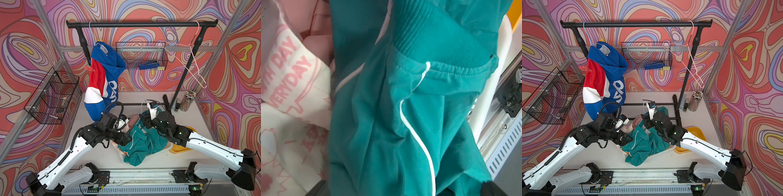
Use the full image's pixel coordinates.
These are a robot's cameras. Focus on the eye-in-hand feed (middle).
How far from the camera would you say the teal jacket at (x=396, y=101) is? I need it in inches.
Approximately 4.4 in.
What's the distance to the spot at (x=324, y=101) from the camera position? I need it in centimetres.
Estimated at 14.1 cm.
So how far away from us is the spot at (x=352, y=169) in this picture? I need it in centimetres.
Maybe 12.3 cm.
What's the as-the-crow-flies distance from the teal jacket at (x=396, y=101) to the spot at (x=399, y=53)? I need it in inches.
Somewhere around 1.1 in.
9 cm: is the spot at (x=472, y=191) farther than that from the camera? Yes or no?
Yes
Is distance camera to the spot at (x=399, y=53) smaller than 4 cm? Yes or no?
No
